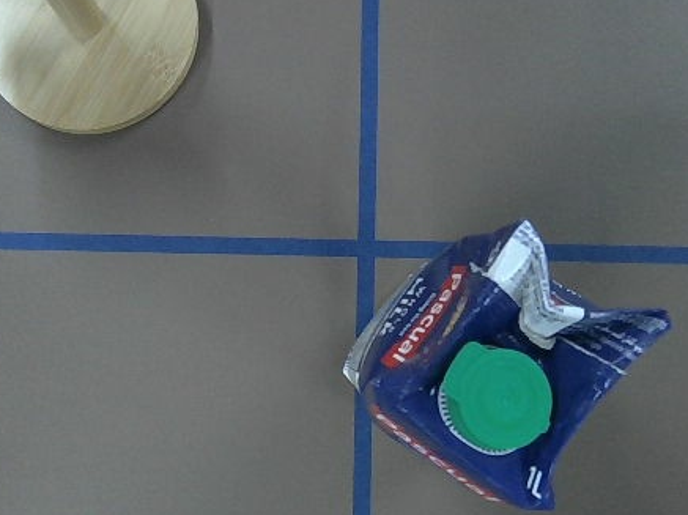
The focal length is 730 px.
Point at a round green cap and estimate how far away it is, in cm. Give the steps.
Location: (498, 391)
Edge pixels: (443, 389), (549, 410)
Size in the image = sqrt((549 - 443)^2 + (410 - 389)^2) = 108 px
True size: about 3.4 cm
Depth = focal length * true size / size in the image = 730 * 3.4 / 108 = 23.0 cm
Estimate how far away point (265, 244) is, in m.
0.418
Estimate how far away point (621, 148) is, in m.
0.420
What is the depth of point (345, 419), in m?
0.413
